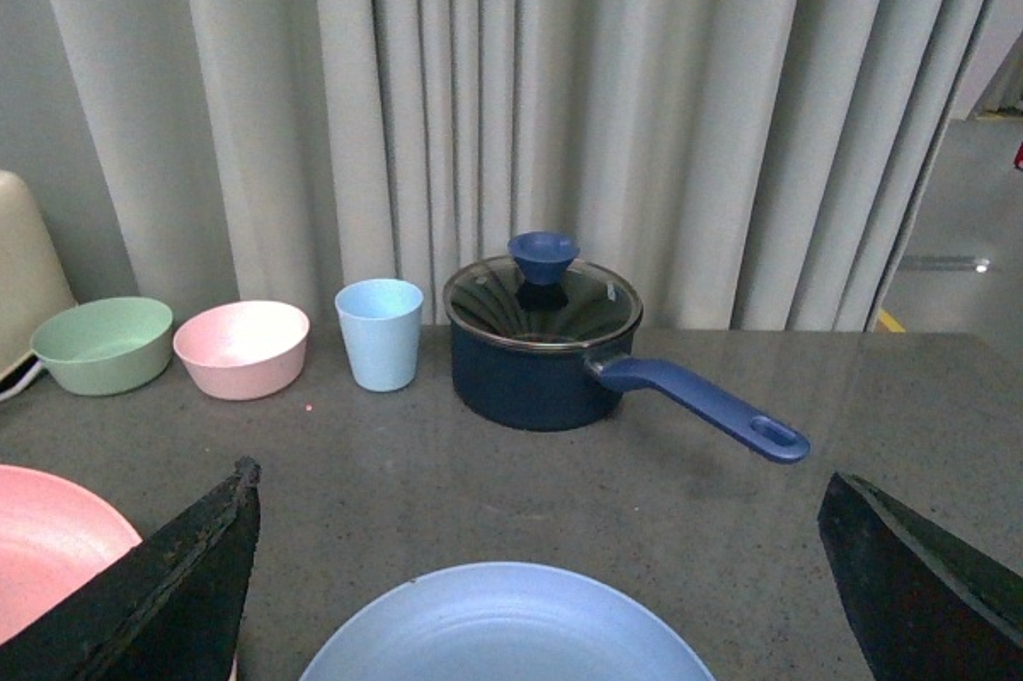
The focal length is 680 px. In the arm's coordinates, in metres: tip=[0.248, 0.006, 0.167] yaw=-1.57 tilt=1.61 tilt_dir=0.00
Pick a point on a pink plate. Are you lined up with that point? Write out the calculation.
Pink plate: pixel (22, 535)
Spot straight below the gripper: below the picture
Error right in the picture ≈ -0.288 m
Error up in the picture ≈ 0.224 m
Picture right, in the arm's axes = (cos(yaw), sin(yaw)) = (cos(-1.57), sin(-1.57)) = (0.001, -1.000)
Picture up, in the arm's axes = (-sin(yaw), cos(yaw)) = (1.000, 0.001)
Move = error right × picture right + error up × picture up = -0.288 × (0.001, -1.000) + 0.224 × (1.000, 0.001) = (0.224, 0.288) m
Goal = tip + move = (0.248, 0.006) + (0.224, 0.288) = (0.472, 0.294) m
Length of the move = √(0.224² + 0.288²) = 0.365 m
Lined up (within 0.02 m)? 0.365 ≥ 0.02, so no
